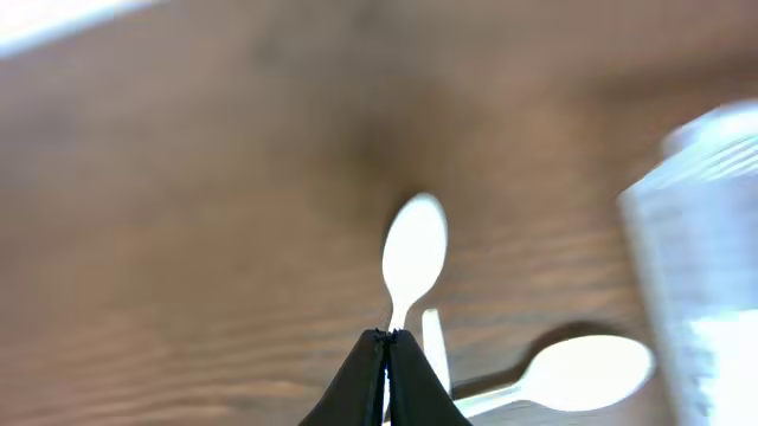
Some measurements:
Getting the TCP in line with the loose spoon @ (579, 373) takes 4.6 inches right and 4.2 inches down.
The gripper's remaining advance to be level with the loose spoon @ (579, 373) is 3.4 inches.
